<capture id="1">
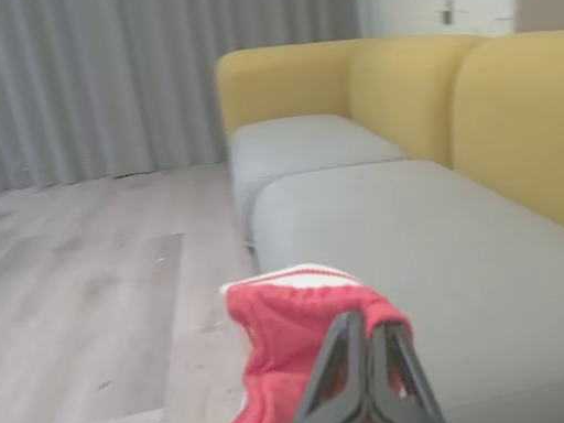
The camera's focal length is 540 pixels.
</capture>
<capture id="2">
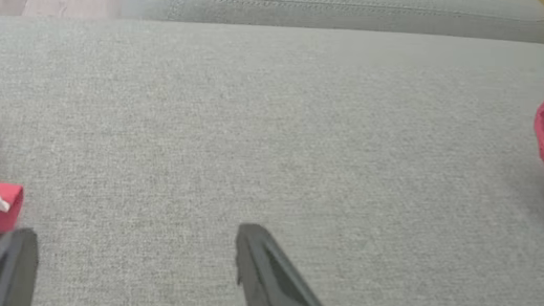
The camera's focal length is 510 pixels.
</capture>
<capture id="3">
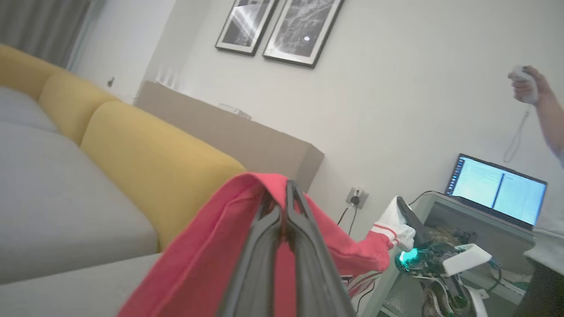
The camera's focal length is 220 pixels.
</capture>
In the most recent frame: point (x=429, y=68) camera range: 109 centimetres
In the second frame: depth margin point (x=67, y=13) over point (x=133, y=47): 98 centimetres
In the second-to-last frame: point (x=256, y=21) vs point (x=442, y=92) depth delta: 29 centimetres
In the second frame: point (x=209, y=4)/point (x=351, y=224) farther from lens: point (x=209, y=4)
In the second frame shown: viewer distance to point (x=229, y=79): 35 centimetres
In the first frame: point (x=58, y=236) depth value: 258 centimetres
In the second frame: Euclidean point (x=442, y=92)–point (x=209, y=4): 35 centimetres
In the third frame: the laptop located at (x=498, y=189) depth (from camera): 86 centimetres
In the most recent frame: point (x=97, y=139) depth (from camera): 124 centimetres
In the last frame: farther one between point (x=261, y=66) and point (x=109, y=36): point (x=109, y=36)
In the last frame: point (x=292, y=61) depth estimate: 142 centimetres
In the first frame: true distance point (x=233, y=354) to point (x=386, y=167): 64 centimetres
